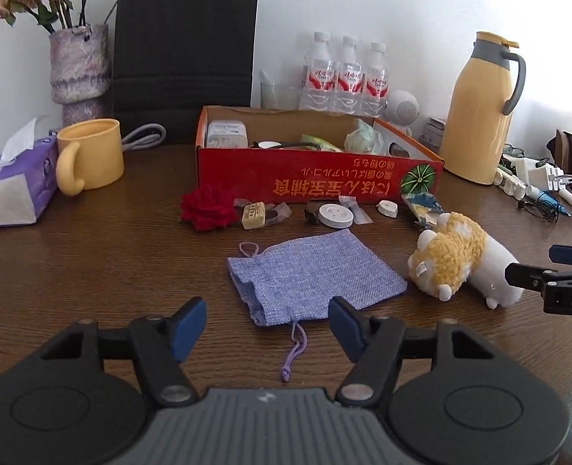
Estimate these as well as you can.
Prompt: So how far away from us is the spot at <469, 17> in this picture? Tell me briefly.
Response: 22 inches, roughly.

Prompt: If I'm looking through this camera, how far away is the spot at <435, 220>? Tell me briefly.
Response: Roughly 14 inches from the viewpoint.

Prompt: Compute the depth of the spot at <343, 231> in camera coordinates. Answer in a sentence.
Response: It's 13 inches away.

Prompt: Which one is farther, camera-wise: the spot at <151, 267> or the spot at <130, 13>? Answer in a sentence.
Response: The farther one is the spot at <130, 13>.

Prompt: the depth at the spot at <507, 262>? Tell me briefly.
Response: 10 inches, roughly.

Prompt: Estimate how far from the lens the spot at <427, 243> is. Tell me briefly.
Response: 10 inches or so.

Prompt: How far is the spot at <151, 267> from the spot at <469, 17>? Answer in a sentence.
Response: The distance is about 35 inches.

